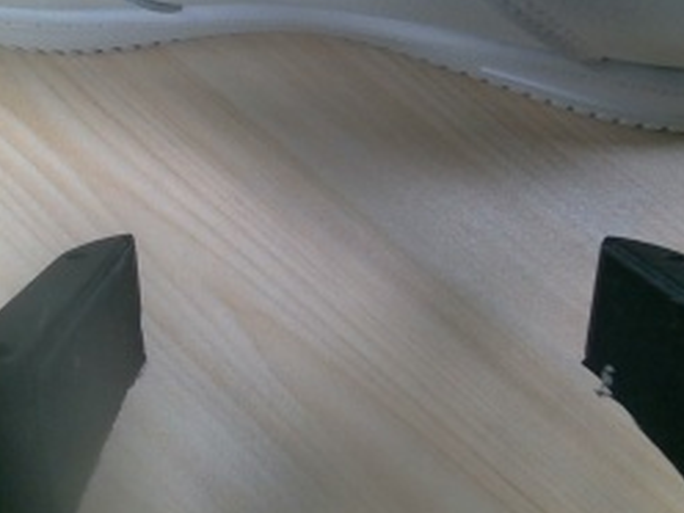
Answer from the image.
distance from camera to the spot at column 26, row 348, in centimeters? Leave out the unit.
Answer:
6.5
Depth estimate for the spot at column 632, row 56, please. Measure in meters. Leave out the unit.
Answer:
0.104
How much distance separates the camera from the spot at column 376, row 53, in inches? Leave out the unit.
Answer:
6.0
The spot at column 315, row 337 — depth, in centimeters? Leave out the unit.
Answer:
15.1
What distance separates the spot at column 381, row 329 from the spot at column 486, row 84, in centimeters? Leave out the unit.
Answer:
6.7
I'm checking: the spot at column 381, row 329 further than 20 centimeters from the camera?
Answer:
No
